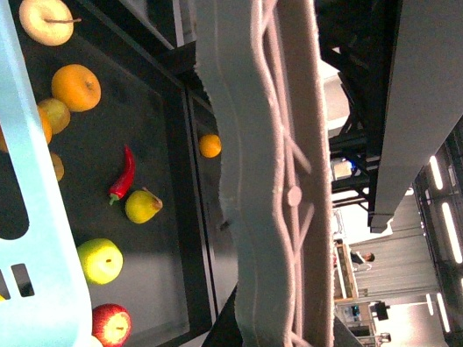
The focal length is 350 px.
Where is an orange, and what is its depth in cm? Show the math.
Pixel: (75, 85)
Edge pixels: (65, 102), (90, 71)
Apparent size = sqrt((90 - 65)**2 + (102 - 71)**2) = 40 px
Physical size ~ 7.3 cm
Distance from the camera = focal length * physical size / apparent size = 350 * 7.3 / 40 = 63.9 cm
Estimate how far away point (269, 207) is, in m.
0.063
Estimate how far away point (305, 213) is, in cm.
6.9
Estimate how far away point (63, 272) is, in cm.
21.5
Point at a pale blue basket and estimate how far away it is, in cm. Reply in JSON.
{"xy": [40, 332], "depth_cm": 22.5}
